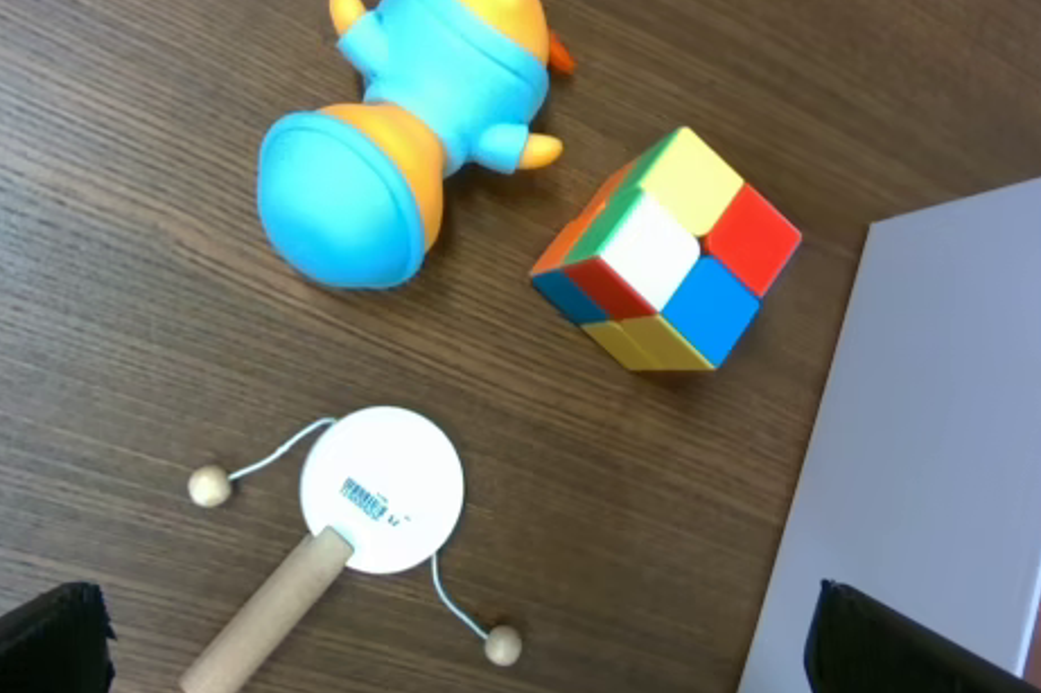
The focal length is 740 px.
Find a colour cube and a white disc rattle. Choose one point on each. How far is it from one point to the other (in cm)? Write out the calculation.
Colour cube: at (658, 269), depth ~ 20.2 cm
White disc rattle: at (382, 481), depth ~ 22.1 cm
Gap across the image ~ 9.9 cm
Depth gap = 22.1 - 20.2 = 1.9 cm
Straight-line distance = sqrt(gap across the image**2 + depth gap**2) = sqrt(9.9**2 + 1.9**2) = 10.1 cm
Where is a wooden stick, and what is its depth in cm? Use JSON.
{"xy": [312, 565], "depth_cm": 21.0}
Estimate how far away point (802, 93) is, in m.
0.280
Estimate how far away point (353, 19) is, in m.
0.205
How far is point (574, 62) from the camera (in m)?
0.255
